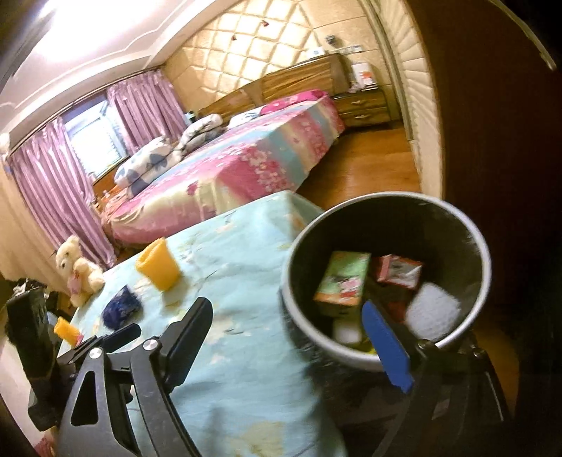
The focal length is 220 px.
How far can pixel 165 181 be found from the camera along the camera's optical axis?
1058 mm

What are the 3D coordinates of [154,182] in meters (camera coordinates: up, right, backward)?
(0.436, -0.965, -1.347)

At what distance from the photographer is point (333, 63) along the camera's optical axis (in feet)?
4.90

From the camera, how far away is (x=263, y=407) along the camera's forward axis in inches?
5.58

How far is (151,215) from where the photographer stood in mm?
935

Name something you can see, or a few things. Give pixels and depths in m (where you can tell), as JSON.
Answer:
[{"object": "teddy bear", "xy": [77, 267]}, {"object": "round trash bin", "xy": [481, 246]}, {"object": "red carton", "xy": [397, 272], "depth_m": 0.209}, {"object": "green carton", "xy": [344, 278], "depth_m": 0.214}, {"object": "white brush", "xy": [434, 311], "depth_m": 0.174}]

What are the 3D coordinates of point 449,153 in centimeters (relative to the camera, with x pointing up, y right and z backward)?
(12.5, 23.3, -22.3)

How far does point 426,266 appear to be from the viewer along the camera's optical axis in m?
0.21

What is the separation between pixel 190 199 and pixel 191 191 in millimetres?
36

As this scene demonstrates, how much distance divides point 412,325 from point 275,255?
0.18 metres

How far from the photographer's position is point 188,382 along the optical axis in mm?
174

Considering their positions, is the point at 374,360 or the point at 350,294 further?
the point at 350,294

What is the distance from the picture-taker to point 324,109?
150.3 cm

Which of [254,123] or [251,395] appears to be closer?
[251,395]

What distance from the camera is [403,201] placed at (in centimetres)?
21.0

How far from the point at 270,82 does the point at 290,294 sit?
2465 millimetres

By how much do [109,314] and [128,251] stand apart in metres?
1.96

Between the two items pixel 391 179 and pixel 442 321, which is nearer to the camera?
pixel 442 321
